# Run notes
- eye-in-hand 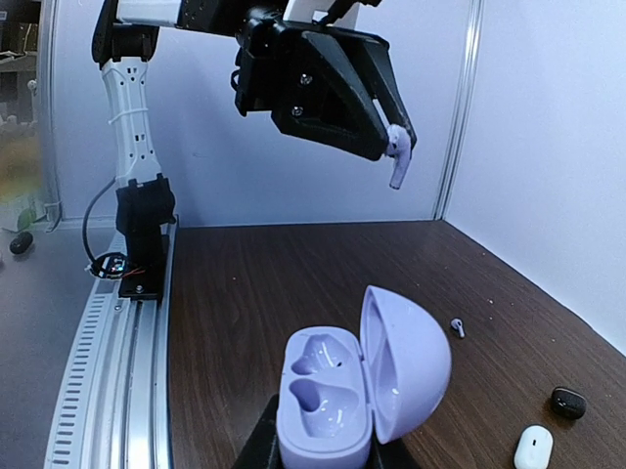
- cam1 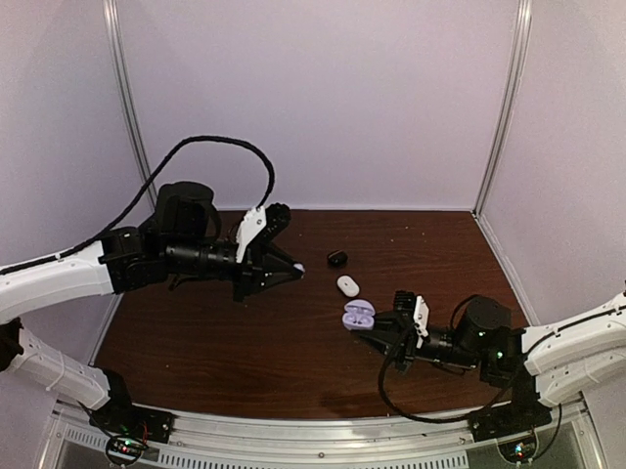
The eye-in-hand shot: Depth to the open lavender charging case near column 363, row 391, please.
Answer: The depth is 7.2 cm.
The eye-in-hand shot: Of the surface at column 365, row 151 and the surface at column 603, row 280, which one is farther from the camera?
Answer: Probably the surface at column 603, row 280.
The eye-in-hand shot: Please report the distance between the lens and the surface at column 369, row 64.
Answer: Somewhere near 17.2 cm.
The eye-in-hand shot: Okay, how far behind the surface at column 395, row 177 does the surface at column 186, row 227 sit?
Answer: About 49.8 cm further away.
